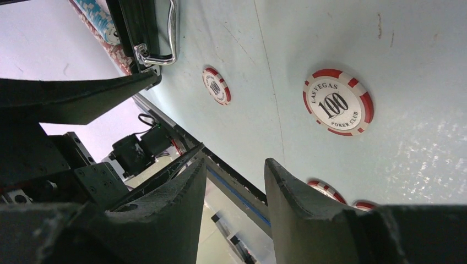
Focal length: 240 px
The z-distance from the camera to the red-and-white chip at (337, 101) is 12.4 cm.
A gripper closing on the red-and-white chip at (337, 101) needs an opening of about 3.9 cm.
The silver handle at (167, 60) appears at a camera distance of 25.9 cm.
